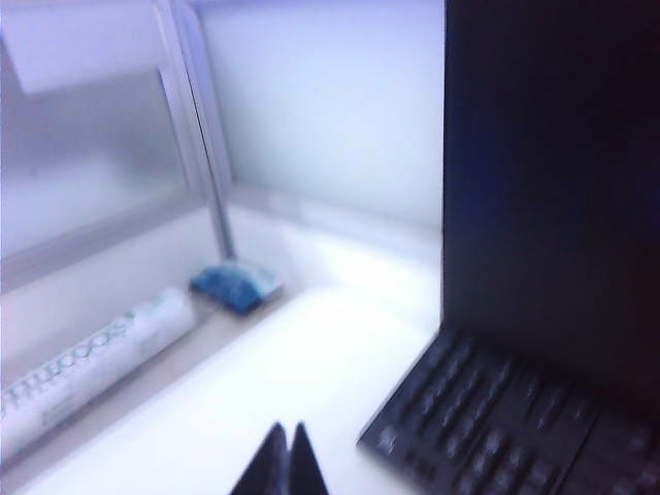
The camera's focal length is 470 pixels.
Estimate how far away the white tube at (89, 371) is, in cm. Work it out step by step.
Actual size ~ 6.3 cm
Endpoints: (72, 347), (103, 390)
Apparent size = sqrt((103 - 72)**2 + (390 - 347)**2) = 53 px
Distance = focal length * actual size / apparent size = 470 * 6.3 / 53 = 55.9 cm
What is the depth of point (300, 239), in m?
0.674
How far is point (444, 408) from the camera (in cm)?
41.2
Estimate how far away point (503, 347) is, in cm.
41.5
